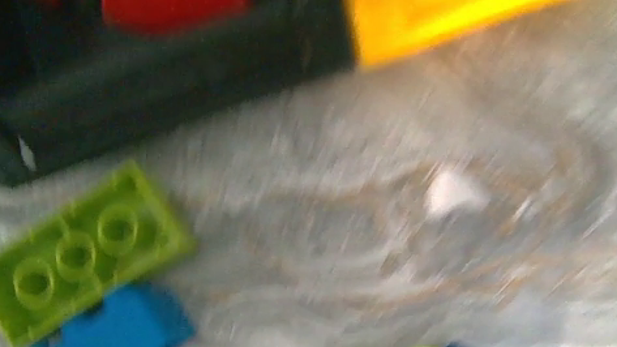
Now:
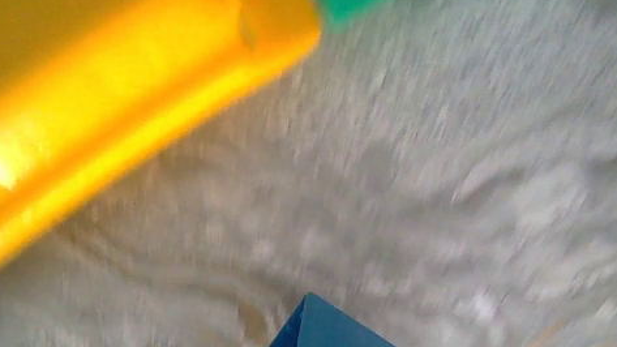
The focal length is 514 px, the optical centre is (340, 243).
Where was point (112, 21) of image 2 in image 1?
out of view
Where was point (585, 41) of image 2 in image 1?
out of view
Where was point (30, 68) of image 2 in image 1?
out of view
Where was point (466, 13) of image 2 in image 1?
out of view
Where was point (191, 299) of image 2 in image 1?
[517, 131]
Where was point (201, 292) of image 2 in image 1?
[527, 128]
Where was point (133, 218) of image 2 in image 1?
[490, 61]
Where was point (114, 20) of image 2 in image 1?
out of view
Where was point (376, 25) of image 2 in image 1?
out of view
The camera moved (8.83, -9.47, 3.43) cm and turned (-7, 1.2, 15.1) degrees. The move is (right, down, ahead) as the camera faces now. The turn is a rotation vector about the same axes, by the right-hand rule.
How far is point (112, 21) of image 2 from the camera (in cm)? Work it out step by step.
In image 1: out of view, so can't triangulate
Depth by eye ≈ 10.0 cm
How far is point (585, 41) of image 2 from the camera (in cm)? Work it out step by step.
In image 1: out of view, so can't triangulate
Depth by eye ≈ 14.4 cm
